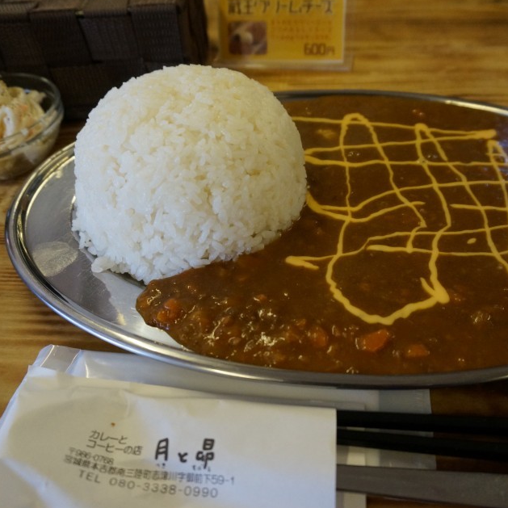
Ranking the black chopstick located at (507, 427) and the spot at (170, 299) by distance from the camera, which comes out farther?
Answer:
That's the spot at (170, 299).
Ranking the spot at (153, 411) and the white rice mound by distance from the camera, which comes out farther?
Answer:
That's the white rice mound.
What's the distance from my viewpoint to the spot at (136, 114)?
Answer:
Approximately 26.7 cm.
